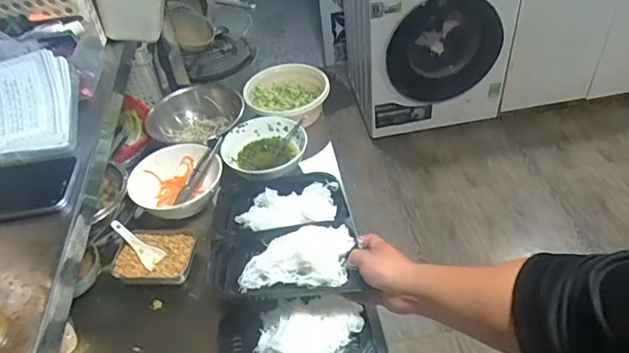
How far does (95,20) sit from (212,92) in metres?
0.480

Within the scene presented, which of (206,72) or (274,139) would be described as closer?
(274,139)

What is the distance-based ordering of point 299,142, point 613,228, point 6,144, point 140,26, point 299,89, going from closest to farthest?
point 6,144 < point 140,26 < point 299,142 < point 299,89 < point 613,228

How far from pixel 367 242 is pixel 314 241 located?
0.261ft

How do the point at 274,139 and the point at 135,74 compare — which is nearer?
the point at 274,139

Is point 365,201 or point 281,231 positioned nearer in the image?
point 281,231

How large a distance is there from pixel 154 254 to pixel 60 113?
0.387 m

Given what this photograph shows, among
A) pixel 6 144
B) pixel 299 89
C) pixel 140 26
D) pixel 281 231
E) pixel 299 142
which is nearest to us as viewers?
pixel 6 144

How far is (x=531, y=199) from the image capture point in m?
2.006

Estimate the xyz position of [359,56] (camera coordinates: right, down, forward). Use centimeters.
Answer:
(21.0, -56.2, 226.1)

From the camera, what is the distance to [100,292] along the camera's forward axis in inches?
33.26

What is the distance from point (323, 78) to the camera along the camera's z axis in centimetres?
116.0

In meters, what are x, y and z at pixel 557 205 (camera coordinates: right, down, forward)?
(0.988, 0.116, 1.959)

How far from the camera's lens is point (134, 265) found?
0.843m

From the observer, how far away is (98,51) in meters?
0.646

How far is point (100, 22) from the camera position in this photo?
67.8cm

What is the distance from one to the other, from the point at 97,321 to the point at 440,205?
151.2 centimetres

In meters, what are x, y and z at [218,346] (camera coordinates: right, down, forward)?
(-0.149, 0.264, 0.750)

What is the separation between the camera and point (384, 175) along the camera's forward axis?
2.175 m

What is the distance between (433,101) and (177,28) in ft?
4.803

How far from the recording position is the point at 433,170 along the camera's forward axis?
2191mm

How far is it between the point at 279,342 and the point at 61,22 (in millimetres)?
519

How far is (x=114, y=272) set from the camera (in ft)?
2.683
